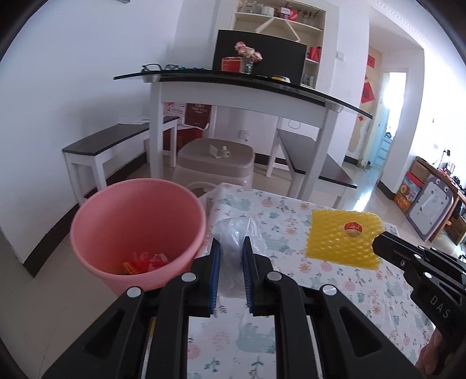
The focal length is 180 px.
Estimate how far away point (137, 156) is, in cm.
139.6
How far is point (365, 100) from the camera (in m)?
2.131
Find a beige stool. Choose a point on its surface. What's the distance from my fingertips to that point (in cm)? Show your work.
Where the fingertips would meet: at (231, 244), depth ~ 13.1 cm
Beige stool: at (196, 166), depth ~ 58.3 cm
Ahead = object depth - fingertip depth = 58.3 - 13.1 = 45.2 cm
Right of the fingertips ~ -11.6 cm
Down from the fingertips ~ -13.9 cm
Total distance = sqrt(ahead**2 + right**2 + down**2) = sqrt(45.2**2 + (-11.6)**2 + (-13.9)**2) = 48.7 cm
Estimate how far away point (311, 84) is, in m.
1.383
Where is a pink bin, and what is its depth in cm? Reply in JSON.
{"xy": [154, 216], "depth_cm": 34.0}
